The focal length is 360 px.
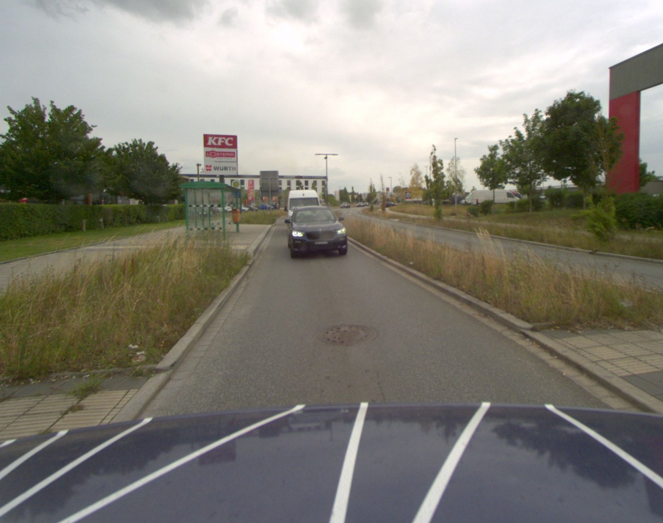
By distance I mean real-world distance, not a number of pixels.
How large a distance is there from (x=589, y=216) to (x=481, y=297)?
10423 millimetres

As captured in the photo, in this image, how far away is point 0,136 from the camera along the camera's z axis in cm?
1883

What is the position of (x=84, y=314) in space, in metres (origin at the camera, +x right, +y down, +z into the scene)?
(-3.18, 0.65, 5.13)

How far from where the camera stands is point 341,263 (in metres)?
11.1

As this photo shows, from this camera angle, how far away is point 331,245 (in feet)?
37.1

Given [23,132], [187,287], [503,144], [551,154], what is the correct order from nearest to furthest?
[187,287]
[23,132]
[551,154]
[503,144]

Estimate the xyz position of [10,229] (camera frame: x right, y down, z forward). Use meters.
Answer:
(-12.31, -1.34, 15.20)

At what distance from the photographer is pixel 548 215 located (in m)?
24.9

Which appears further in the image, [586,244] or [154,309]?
[586,244]

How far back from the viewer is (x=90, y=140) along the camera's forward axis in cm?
1865

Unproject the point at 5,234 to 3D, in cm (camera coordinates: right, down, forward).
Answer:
(-1228, -113, 1498)

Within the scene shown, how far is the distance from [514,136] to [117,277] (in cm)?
2758

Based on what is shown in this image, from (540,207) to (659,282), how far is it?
26.5 meters

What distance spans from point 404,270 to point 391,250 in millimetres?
1865

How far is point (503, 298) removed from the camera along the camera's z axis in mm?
5215

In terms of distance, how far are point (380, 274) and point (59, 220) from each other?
16958mm

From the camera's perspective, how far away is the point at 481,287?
617 cm

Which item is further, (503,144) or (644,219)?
(503,144)

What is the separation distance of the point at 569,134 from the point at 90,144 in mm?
26238

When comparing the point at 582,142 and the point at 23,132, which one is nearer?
the point at 23,132

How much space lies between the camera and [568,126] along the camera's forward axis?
1921 centimetres

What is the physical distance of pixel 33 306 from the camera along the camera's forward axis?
5.54 meters

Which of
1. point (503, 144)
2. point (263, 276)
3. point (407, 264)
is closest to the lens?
point (407, 264)
